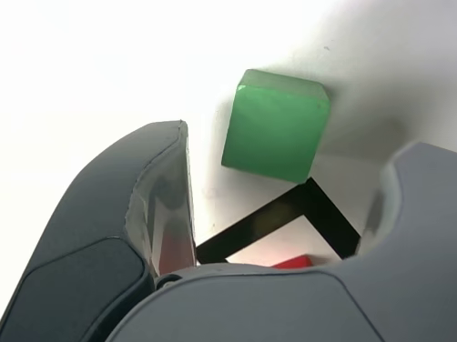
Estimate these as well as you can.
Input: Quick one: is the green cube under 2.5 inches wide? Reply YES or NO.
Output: YES
